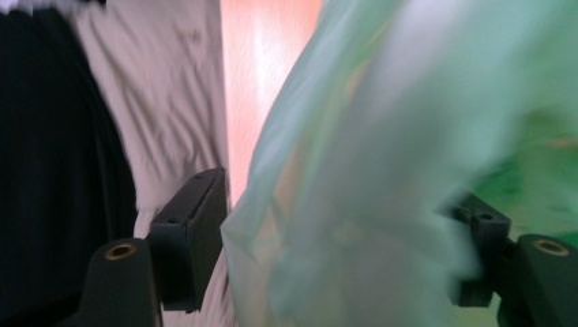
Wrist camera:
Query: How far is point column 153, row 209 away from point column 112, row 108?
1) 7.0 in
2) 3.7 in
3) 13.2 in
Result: 2)
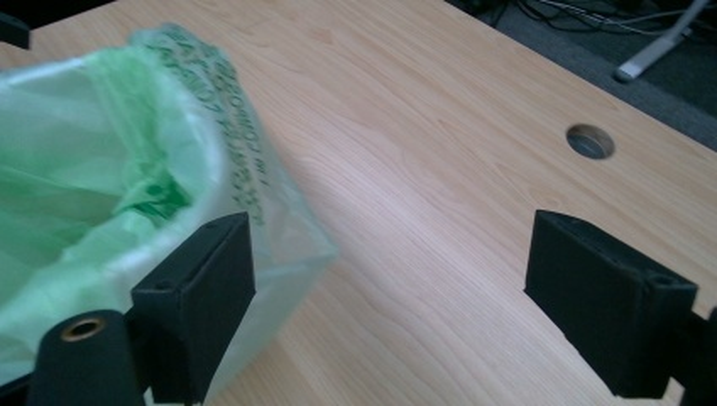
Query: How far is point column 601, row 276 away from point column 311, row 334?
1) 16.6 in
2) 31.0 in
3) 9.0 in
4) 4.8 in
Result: 3)
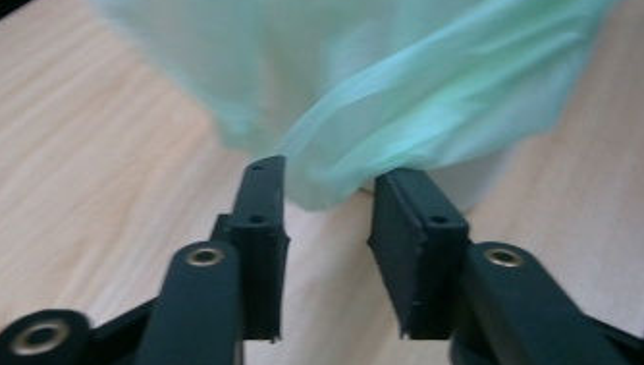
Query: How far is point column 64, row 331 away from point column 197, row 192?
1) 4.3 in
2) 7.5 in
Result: 2)
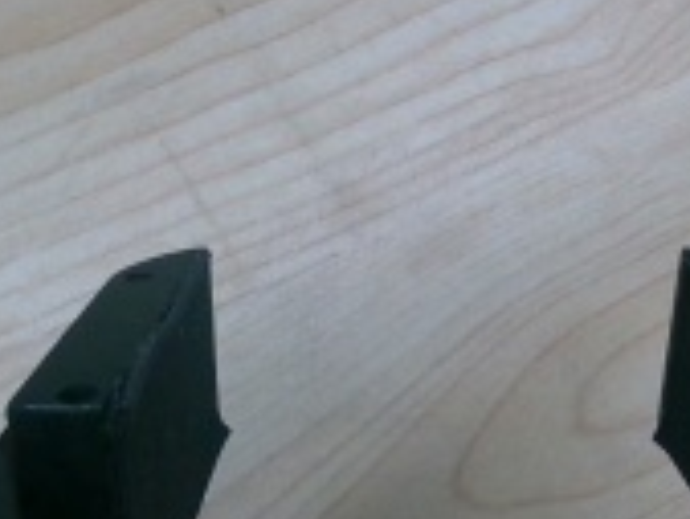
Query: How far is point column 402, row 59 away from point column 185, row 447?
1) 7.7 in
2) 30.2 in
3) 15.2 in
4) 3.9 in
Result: 4)
